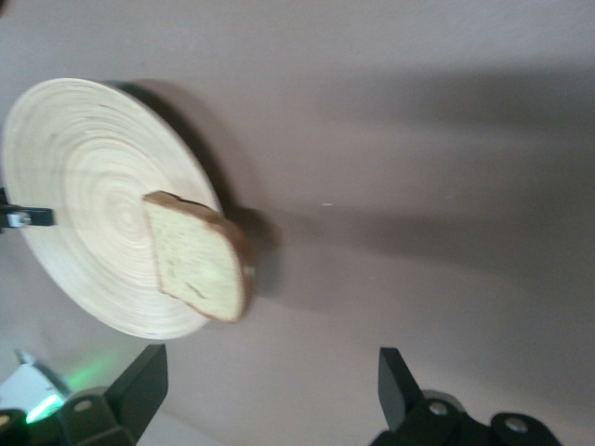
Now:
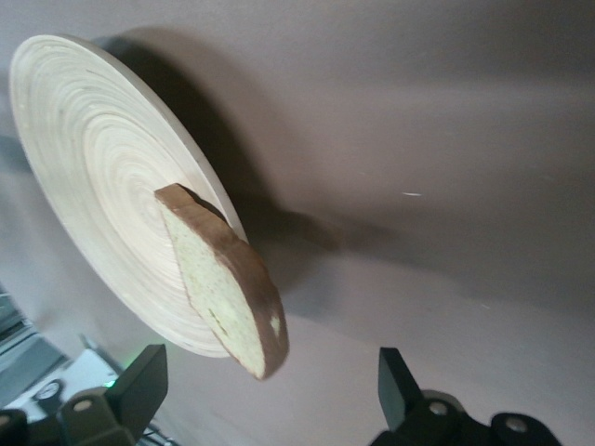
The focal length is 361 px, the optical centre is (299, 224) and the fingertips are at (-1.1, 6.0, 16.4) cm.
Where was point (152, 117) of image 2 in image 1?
[153, 138]
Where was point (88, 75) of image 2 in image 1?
[99, 108]
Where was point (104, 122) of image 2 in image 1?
[97, 144]
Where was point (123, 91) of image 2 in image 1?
[130, 120]
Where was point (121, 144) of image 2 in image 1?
[108, 162]
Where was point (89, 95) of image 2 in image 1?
[91, 123]
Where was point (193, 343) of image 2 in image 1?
[157, 331]
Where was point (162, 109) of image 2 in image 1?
[170, 130]
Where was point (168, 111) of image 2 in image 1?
[174, 132]
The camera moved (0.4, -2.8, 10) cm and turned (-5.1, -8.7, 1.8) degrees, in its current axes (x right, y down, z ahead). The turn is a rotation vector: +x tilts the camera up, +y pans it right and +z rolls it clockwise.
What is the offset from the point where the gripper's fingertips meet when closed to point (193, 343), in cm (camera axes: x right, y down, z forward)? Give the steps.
In image 1: (157, 331)
Lens distortion: small
With the camera's turn undone = (157, 331) rotated by (5.1, 8.7, -1.8) degrees = (222, 296)
Parallax in y = 296 - 343 = -47 px
Pixels from centre = 296 - 224 = 72 px
Depth = (focal length × move down - pixels from centre × move ahead) / parallax = (361 × (-2.8) - 72 × 10) / (-47) = (-1010.8 - 720) / (-47) = -1730.8 / (-47) = 36.8 cm
Right of the camera = (x - centre x) × depth / focal length = (193 - 299) × 36.8 / 361 = -10.8 cm
Down from the camera = (y - centre y) × depth / focal length = (343 - 224) × 36.8 / 361 = 12.1 cm
Offset = (right, down, depth) - fingertips = (-10.8, 12.1, 36.8) - (-1.1, 6.0, 16.4) = (-9.7, 6.1, 20.4) cm
Would closing now pinch that exact spot? no
